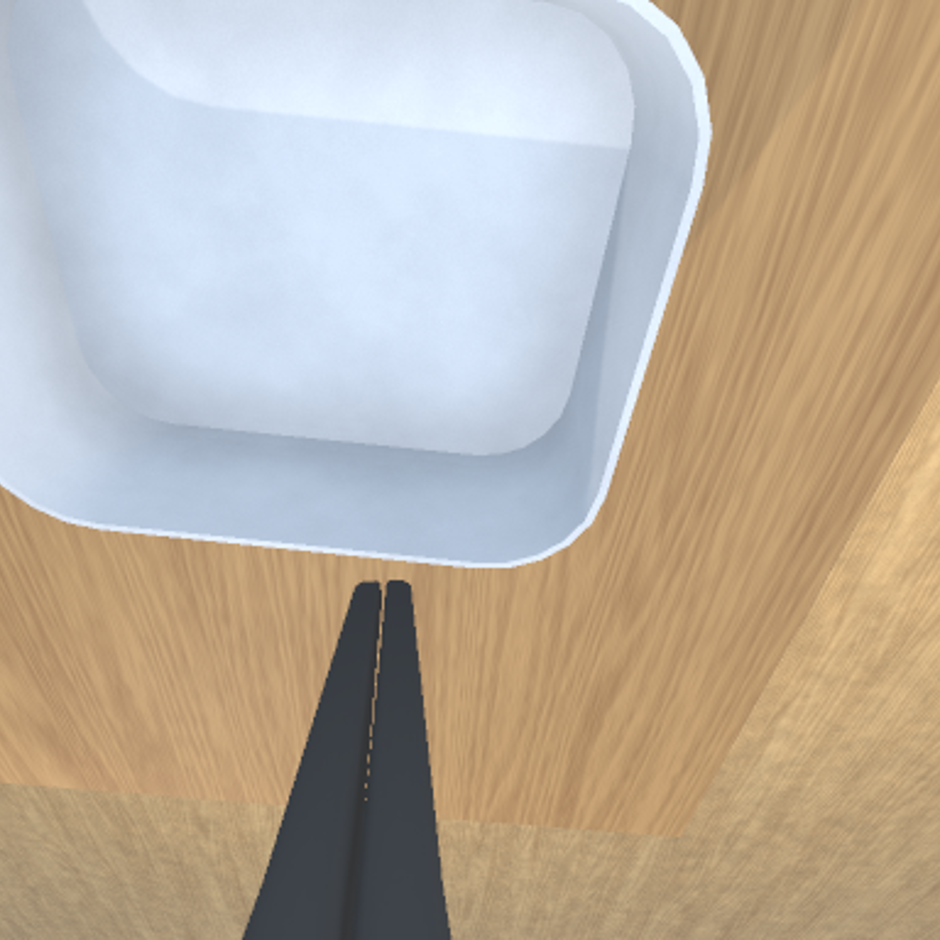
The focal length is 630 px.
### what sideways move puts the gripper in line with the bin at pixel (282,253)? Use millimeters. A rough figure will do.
left by 46 millimetres

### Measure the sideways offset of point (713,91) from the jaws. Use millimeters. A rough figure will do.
right by 102 millimetres

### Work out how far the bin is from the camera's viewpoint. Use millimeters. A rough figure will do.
239 millimetres

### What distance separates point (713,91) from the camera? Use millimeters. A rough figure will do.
204 millimetres

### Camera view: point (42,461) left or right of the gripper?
left

